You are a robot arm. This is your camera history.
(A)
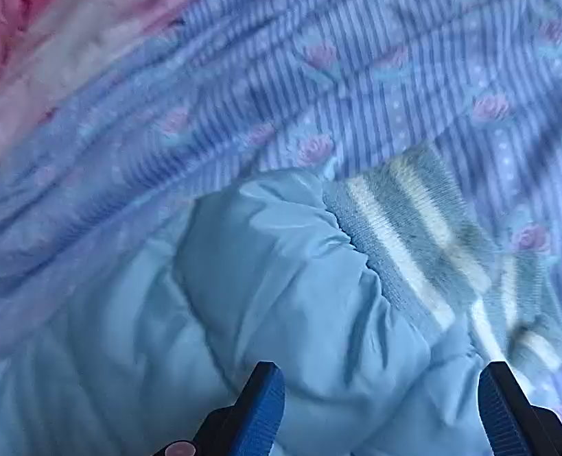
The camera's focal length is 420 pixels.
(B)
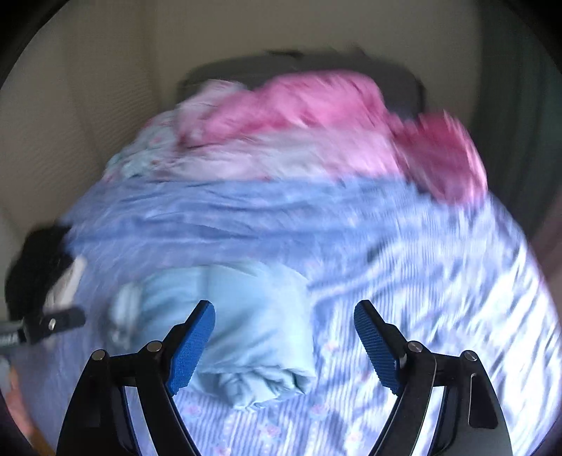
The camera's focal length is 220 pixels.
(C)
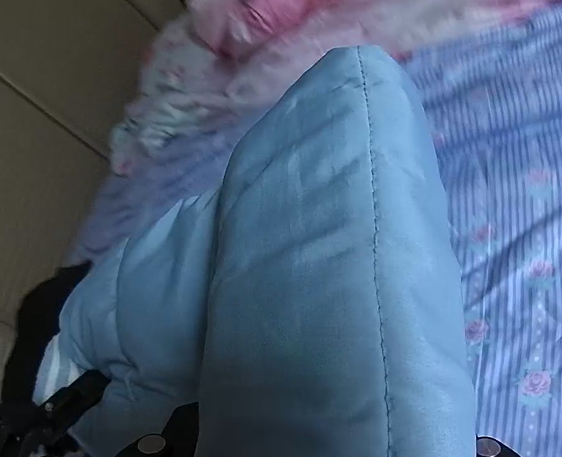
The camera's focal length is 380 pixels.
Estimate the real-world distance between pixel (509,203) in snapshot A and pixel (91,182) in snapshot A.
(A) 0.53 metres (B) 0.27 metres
(B) 0.27 metres

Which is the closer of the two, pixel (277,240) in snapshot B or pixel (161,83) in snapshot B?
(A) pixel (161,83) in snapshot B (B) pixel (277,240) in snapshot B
(B) pixel (277,240) in snapshot B

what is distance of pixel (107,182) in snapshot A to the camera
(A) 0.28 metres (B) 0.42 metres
(A) 0.28 metres

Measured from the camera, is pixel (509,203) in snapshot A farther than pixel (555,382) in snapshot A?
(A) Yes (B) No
(A) Yes

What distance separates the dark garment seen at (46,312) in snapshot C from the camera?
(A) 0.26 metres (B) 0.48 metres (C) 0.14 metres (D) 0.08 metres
(B) 0.48 metres

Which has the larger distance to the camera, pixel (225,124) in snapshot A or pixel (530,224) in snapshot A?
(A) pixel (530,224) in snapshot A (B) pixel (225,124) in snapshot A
(B) pixel (225,124) in snapshot A

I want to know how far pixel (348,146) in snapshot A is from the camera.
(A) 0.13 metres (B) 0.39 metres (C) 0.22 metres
(C) 0.22 metres

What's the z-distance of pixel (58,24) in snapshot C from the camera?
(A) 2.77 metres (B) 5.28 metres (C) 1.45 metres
(C) 1.45 metres

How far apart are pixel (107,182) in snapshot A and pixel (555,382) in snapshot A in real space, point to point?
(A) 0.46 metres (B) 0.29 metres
(B) 0.29 metres

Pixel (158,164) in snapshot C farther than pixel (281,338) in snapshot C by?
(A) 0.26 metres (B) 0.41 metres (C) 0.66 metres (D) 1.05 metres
(C) 0.66 metres

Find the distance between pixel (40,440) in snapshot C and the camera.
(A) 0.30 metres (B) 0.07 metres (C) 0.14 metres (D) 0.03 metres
(C) 0.14 metres

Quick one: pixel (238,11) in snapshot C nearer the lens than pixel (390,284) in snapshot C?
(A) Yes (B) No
(B) No

